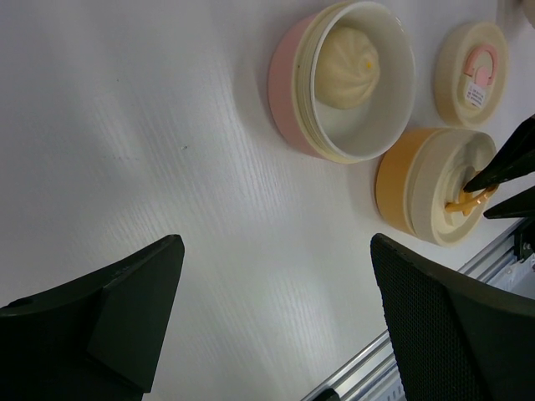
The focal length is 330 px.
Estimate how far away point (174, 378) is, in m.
0.268
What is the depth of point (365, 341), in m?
0.395
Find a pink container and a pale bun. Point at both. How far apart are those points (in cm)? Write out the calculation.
Pink container: pixel (288, 92), depth ≈ 22.3 cm
Pale bun: pixel (348, 55), depth ≈ 23.0 cm
Gap across the image ≈ 5.1 cm
Depth gap = 23.0 − 22.3 = 0.7 cm
Distance = √(gap across the image² + depth gap²) = √(5.1² + 0.7²) = 5.1 cm
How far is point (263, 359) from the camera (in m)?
0.315
